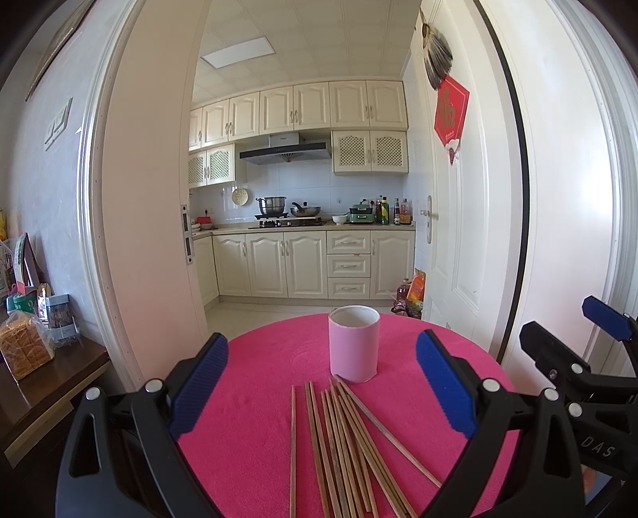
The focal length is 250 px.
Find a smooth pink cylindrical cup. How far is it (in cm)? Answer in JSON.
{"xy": [357, 358], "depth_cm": 31.3}
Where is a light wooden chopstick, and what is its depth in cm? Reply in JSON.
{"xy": [384, 430], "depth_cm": 21.6}
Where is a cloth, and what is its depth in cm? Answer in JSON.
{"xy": [238, 445], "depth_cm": 19.8}
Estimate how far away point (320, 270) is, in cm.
216.0
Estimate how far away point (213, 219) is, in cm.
264.7
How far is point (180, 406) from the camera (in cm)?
6.4
